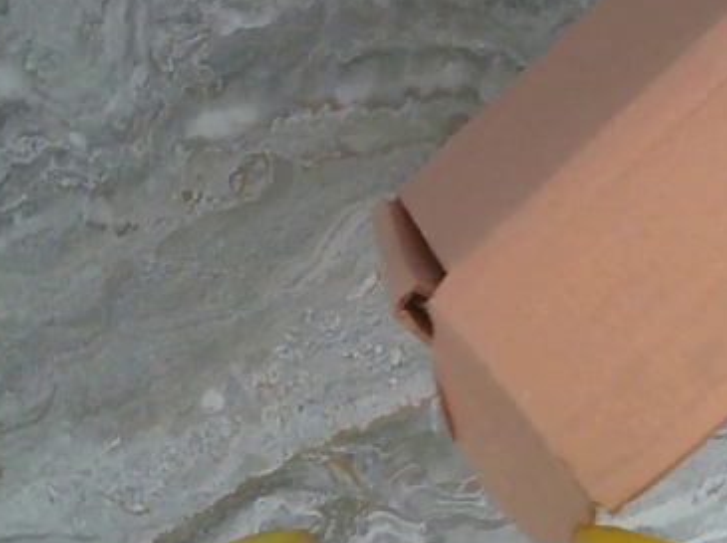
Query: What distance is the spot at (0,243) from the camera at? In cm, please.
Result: 36.5 cm or so.
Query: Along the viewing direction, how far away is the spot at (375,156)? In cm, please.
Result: It's roughly 29.9 cm from the lens.
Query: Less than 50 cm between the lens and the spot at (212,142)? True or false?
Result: True
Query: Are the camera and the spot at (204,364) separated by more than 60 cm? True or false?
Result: False
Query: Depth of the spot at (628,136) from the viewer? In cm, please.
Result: The spot at (628,136) sits about 9.6 cm away.
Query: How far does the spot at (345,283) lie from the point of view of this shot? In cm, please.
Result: That's 30.5 cm.
